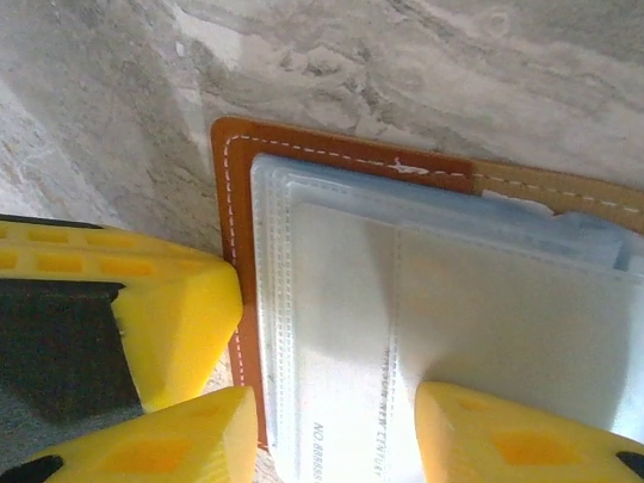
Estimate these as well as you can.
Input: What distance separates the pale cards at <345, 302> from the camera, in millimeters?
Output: 95
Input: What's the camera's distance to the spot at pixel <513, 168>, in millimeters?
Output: 77
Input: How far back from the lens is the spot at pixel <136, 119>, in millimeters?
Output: 118
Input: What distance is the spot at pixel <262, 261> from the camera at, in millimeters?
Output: 107
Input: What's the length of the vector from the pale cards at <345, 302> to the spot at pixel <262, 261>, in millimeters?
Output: 23
